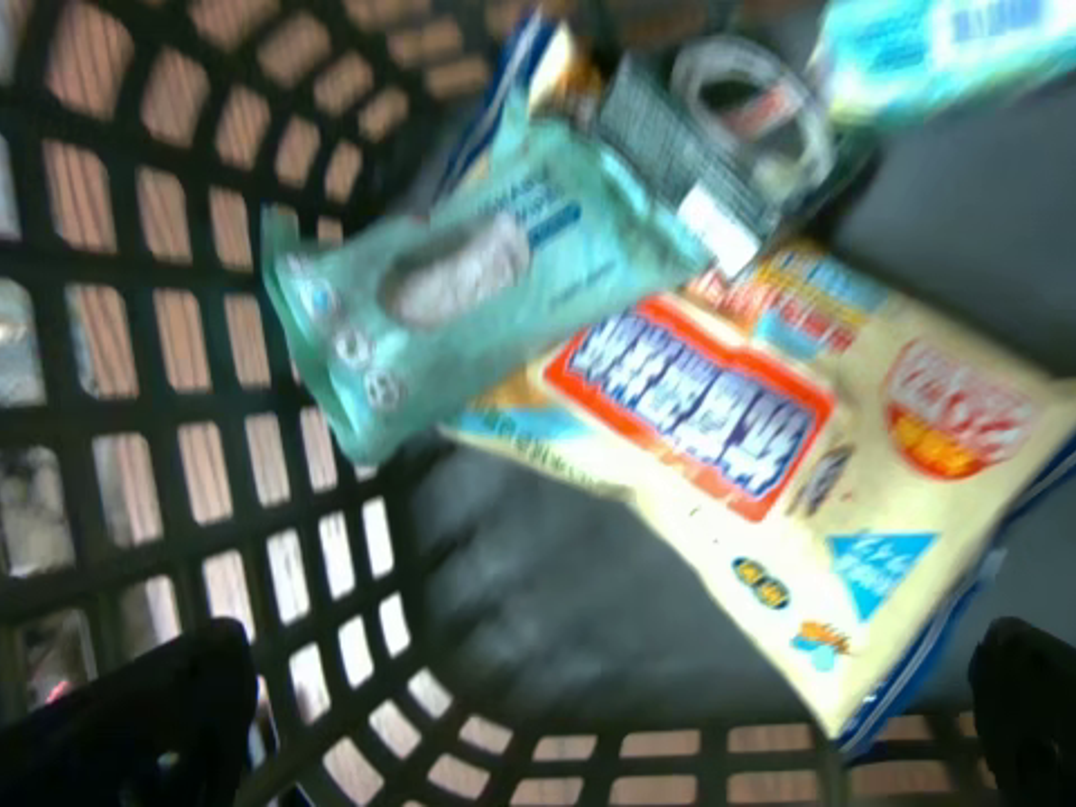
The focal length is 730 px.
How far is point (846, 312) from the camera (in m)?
0.213
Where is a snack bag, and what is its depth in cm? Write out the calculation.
Pixel: (812, 427)
Opposite edges: (651, 299), (982, 563)
Span in pixels = √((982 − 651)² + (563 − 299)²) = 423 px
Physical span ≈ 12.1 cm
Distance from the camera = focal length × physical span ÷ span in pixels = 730 × 12.1 ÷ 423 = 20.9 cm
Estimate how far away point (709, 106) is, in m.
0.217
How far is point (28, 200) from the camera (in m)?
0.153
